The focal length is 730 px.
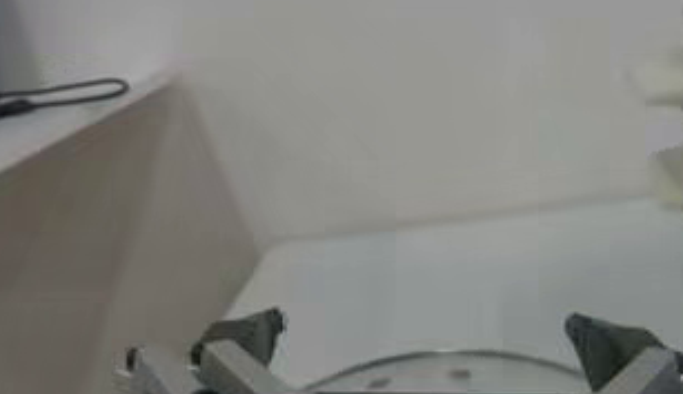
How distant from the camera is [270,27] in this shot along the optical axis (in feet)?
2.403

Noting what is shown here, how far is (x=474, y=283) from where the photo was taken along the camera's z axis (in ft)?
2.047

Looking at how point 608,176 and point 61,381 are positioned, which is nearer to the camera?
point 608,176

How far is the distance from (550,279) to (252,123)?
0.344 m

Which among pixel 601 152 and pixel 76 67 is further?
pixel 76 67

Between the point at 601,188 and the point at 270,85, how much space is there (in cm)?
35.2

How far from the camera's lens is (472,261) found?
0.665m

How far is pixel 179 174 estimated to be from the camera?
801 millimetres

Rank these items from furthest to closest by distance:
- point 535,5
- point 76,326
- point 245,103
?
point 76,326, point 245,103, point 535,5

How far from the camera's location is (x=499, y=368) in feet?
1.648

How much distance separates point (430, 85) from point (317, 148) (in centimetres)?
13.5

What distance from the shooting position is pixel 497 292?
0.604 m

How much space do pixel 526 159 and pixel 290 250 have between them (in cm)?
26.0

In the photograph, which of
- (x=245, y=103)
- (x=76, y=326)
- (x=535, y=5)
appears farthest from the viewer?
(x=76, y=326)

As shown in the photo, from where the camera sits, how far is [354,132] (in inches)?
29.55

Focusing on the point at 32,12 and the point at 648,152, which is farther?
the point at 32,12

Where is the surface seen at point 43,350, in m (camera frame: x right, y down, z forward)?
(-0.350, 0.180, 0.907)

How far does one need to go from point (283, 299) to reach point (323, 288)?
37 mm

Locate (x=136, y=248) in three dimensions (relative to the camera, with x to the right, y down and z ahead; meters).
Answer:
(-0.225, 0.056, 0.839)

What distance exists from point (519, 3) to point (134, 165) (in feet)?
1.439

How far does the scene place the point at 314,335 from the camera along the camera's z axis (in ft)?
1.966

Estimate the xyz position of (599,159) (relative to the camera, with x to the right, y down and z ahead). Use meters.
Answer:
(0.259, -0.038, 0.714)

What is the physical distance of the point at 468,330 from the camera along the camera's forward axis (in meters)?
0.559
